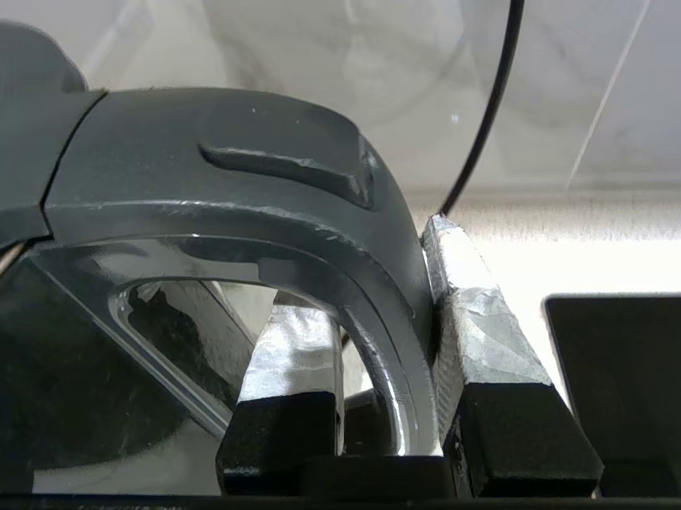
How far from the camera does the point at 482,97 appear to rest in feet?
0.929

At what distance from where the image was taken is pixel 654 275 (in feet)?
1.220

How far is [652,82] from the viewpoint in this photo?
0.905 ft

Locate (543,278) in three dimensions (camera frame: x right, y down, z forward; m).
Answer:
(0.165, 0.019, 0.377)

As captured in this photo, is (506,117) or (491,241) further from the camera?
(491,241)

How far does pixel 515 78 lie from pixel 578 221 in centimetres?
14.7

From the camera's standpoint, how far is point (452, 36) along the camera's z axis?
0.256 meters

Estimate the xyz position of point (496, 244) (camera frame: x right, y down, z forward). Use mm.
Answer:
(129, -9, 384)

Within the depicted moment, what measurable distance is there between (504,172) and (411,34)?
12.2 cm

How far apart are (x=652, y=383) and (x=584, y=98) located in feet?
0.659

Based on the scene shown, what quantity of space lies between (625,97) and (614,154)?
0.044m

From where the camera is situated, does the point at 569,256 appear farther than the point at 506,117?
Yes

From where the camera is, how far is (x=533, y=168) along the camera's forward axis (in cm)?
32.4

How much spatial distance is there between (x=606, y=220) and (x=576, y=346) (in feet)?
0.342

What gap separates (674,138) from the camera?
306 mm

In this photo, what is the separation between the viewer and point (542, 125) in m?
0.298

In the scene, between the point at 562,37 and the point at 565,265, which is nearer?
the point at 562,37

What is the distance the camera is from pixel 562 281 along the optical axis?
375 mm

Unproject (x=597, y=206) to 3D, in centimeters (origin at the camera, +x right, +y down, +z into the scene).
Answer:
(19.6, -3.7, 35.2)

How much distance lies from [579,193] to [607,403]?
0.150 metres

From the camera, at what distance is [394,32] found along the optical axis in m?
0.256
